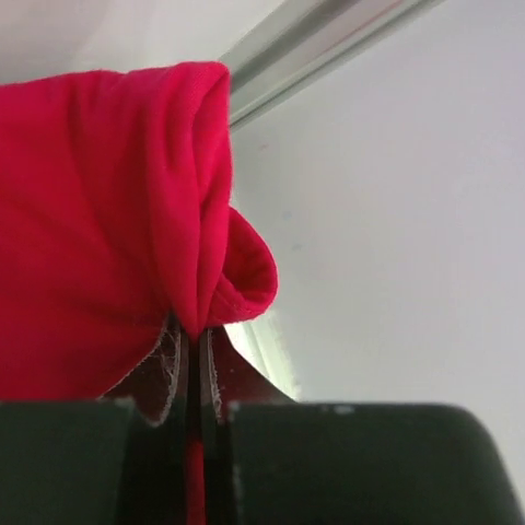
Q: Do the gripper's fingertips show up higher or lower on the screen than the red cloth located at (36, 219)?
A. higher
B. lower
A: B
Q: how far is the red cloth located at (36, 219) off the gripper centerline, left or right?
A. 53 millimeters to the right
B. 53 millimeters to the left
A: B
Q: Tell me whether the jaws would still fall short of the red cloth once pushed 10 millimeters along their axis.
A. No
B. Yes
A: B
